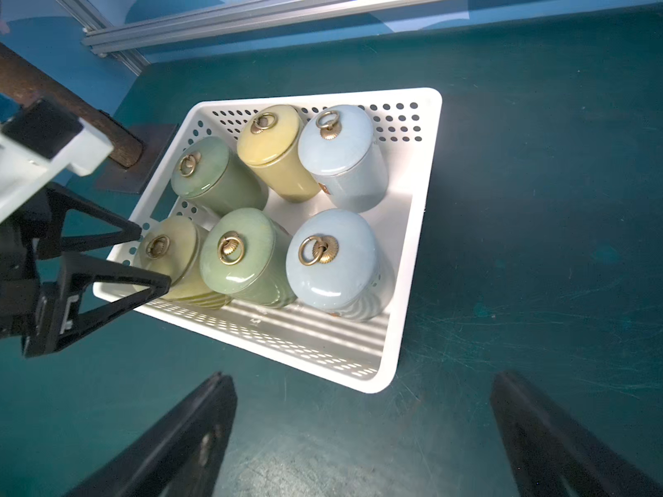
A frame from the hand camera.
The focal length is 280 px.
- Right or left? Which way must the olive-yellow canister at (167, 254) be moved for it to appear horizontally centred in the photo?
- Right.
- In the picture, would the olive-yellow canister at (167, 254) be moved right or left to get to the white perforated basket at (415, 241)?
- Right.
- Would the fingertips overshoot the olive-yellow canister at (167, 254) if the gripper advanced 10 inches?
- Yes.
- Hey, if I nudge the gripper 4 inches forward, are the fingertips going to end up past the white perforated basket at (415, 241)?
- No.
